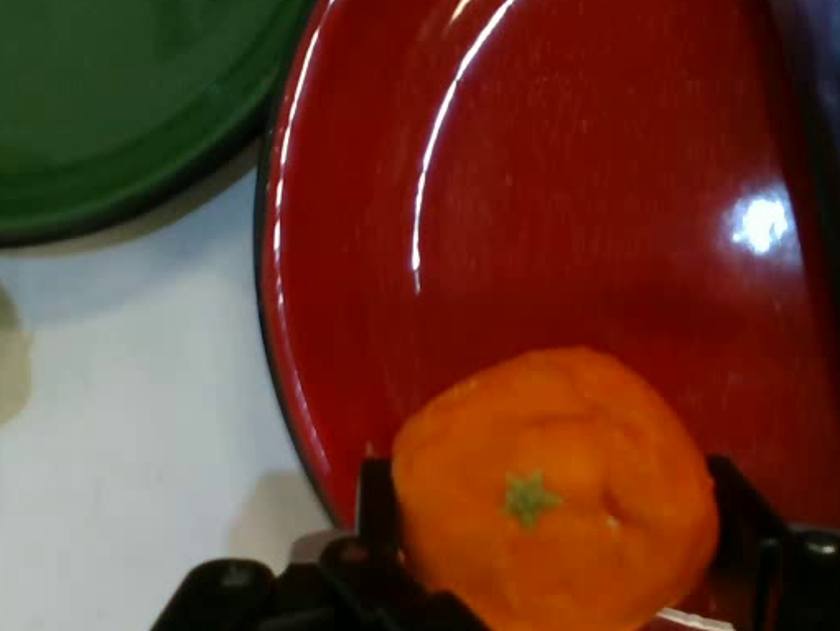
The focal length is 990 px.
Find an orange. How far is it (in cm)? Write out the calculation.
Position in the image: (552, 483)
Endpoints: (468, 380), (634, 628)
Apparent size = √((634 − 468)² + (628 − 380)²) = 298 px
Physical size ≈ 5.0 cm
Depth = focal length × physical size ÷ apparent size = 990 × 5.0 ÷ 298 = 16.6 cm
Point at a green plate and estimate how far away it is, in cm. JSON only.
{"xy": [33, 83], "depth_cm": 27.9}
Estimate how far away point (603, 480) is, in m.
0.153
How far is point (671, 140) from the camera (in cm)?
24.4
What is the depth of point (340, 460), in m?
0.238
